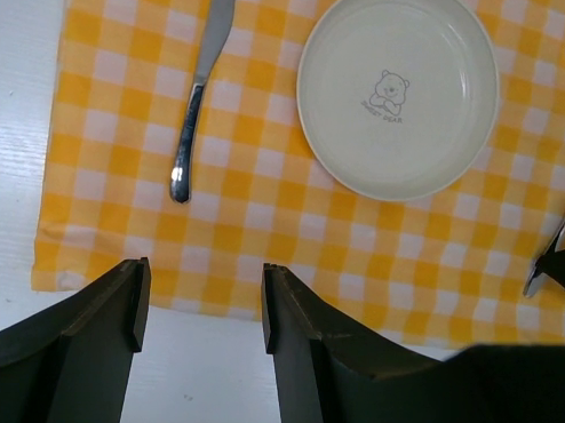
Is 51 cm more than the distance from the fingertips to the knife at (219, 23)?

yes

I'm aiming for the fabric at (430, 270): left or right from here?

right

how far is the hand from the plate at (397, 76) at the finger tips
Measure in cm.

roughly 35.8 cm

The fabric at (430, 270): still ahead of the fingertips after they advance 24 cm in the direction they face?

no

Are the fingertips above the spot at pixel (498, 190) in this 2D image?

no

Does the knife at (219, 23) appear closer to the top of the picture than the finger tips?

yes

